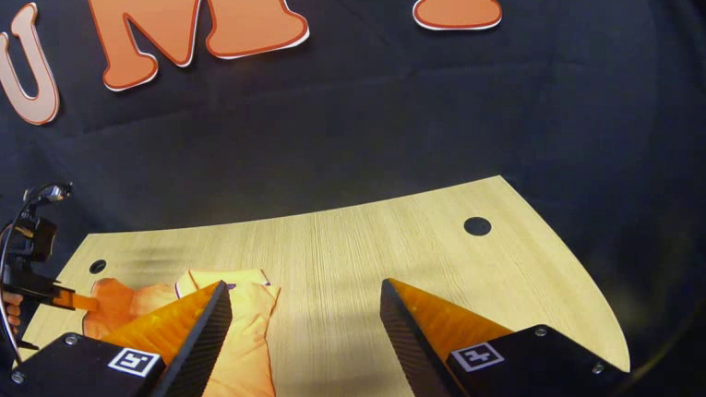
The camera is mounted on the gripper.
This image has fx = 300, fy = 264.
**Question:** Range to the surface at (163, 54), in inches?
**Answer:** 12 in

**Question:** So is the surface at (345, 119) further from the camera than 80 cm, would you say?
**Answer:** no

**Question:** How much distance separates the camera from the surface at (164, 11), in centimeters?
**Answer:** 25 cm

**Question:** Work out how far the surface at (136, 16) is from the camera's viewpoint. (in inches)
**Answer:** 10 in

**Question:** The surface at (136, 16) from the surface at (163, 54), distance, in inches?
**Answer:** 3 in

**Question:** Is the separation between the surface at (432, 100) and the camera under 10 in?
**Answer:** no

